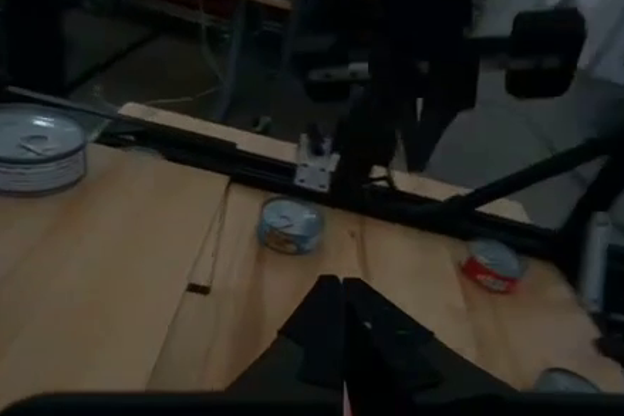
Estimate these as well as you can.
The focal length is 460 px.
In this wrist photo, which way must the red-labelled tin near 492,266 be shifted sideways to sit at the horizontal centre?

Left

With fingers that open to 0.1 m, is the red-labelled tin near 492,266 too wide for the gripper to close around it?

No

